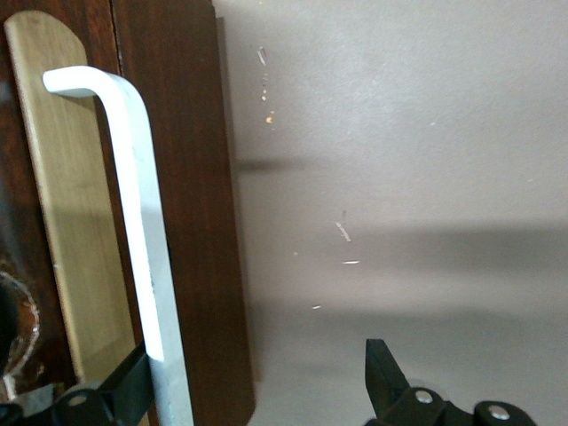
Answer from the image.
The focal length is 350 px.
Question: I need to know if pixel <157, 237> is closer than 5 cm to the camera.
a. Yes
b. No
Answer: b

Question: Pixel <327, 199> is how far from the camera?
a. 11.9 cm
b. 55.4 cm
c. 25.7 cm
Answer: c

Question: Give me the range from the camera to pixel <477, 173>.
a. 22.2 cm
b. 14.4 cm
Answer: a

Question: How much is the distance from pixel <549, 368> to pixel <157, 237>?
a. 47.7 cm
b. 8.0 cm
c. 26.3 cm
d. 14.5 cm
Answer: c

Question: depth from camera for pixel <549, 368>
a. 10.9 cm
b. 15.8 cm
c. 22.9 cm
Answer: c

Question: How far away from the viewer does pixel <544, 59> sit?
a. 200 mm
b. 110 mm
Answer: a

